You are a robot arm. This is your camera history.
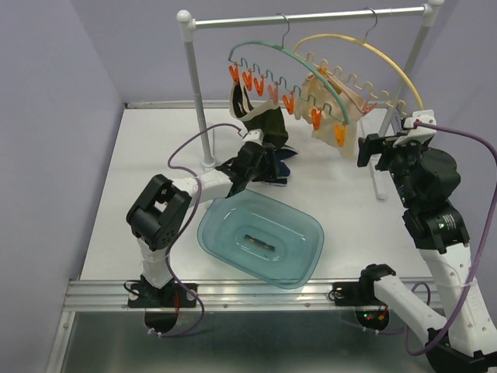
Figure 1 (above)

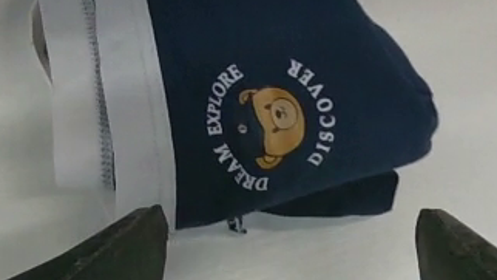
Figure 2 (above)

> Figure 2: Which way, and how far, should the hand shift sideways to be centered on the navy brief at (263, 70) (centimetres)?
In the left-right direction, the navy brief at (263, 70) is displaced from the claw by 0.9 centimetres to the left.
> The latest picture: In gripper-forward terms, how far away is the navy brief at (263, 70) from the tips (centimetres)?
For the fingertips to be even with the navy brief at (263, 70), the arm must advance 4.9 centimetres.
